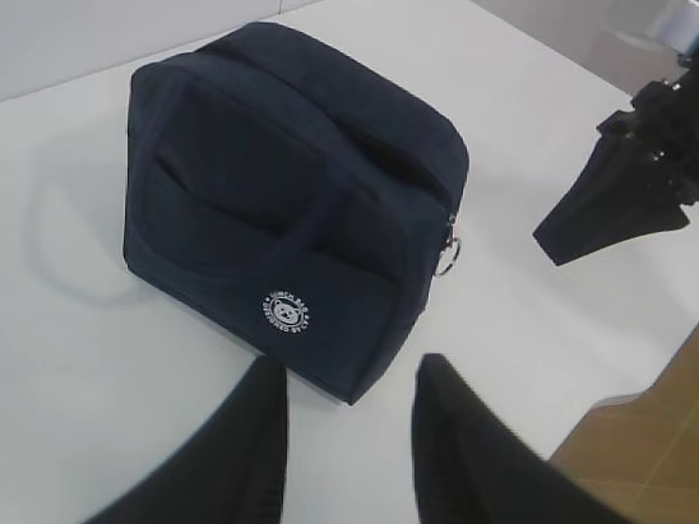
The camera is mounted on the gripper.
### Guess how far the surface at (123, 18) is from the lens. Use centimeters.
Estimated at 60.6 centimeters.

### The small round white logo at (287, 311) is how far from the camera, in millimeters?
Depth: 400 millimeters.

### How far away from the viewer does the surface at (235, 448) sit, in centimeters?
The camera is 8.5 centimeters from the surface at (235, 448).

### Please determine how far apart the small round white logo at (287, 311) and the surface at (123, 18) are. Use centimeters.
I get 38.6 centimeters.

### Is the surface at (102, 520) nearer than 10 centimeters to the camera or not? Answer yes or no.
Yes.

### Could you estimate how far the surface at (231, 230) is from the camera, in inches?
14.8 inches from the camera.

